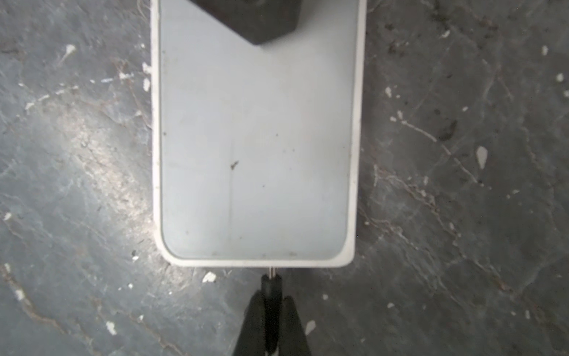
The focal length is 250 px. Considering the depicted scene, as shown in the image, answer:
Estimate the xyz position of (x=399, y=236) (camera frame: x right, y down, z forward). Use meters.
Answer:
(0.052, 0.024, 0.113)

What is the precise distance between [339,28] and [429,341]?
13.5 cm

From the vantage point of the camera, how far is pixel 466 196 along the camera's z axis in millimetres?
114

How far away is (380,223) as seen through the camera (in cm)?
11.2

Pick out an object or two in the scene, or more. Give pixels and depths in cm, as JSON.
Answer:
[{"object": "plug", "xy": [271, 286], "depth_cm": 9.0}]

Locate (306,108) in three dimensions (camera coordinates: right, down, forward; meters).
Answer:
(0.007, -0.022, 0.081)

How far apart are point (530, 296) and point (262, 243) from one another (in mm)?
134

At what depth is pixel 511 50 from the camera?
108 millimetres

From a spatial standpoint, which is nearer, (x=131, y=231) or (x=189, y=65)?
(x=189, y=65)

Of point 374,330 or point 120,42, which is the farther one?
point 374,330

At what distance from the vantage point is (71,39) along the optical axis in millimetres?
92

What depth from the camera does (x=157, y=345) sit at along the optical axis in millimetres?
110

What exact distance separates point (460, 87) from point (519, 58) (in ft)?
0.093

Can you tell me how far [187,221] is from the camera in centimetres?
8.1

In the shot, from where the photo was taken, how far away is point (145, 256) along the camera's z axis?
10.5 centimetres

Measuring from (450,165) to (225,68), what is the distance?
10.3 centimetres

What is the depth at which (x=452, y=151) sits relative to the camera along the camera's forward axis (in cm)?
11.1
